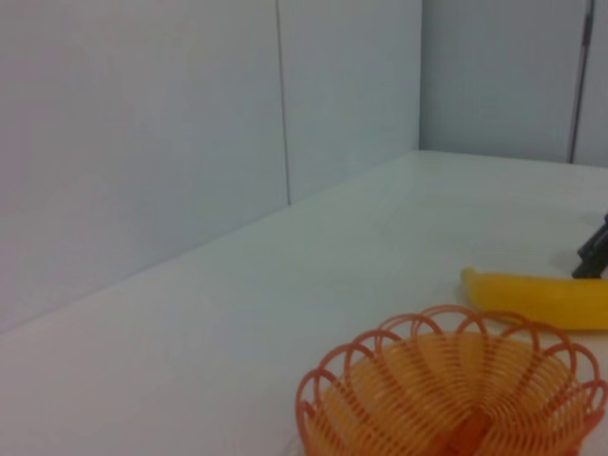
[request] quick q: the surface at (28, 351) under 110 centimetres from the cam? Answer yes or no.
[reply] yes
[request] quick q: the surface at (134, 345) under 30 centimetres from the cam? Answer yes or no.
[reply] no
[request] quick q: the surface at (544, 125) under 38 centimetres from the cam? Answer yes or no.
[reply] no
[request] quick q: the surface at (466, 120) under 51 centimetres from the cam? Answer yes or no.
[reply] no
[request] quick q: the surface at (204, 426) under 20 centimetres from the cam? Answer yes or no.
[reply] no
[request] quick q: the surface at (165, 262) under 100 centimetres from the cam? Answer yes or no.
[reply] yes
